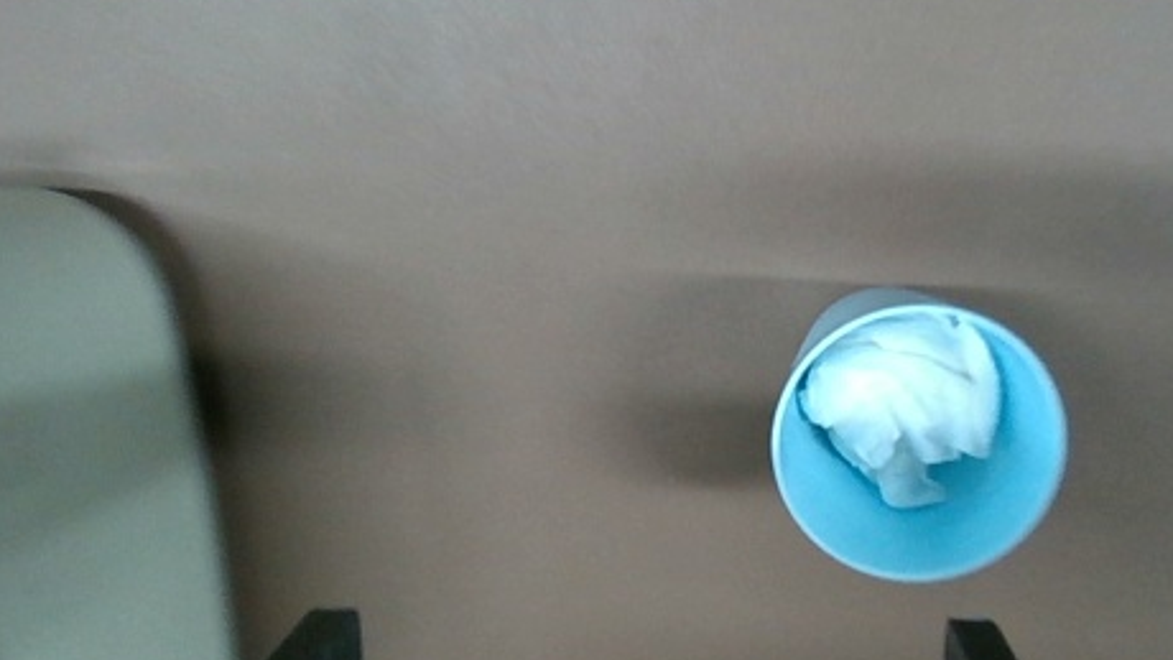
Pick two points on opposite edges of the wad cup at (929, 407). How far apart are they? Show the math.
Actual size ≈ 8.3 cm
Edge pixels: (874, 574), (962, 310)
Size in the image = sqrt((962 - 874)^2 + (574 - 310)^2) = 278 px
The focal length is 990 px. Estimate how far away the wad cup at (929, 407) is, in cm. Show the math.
Depth = focal length * actual size / size in the image = 990 * 8.3 / 278 = 29.6 cm
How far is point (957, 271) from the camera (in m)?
0.333
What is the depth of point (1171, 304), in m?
0.331
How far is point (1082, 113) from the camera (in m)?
0.320
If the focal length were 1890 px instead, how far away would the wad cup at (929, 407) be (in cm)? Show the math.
Depth = focal length * actual size / size in the image = 1890 * 8.3 / 278 = 56.4 cm
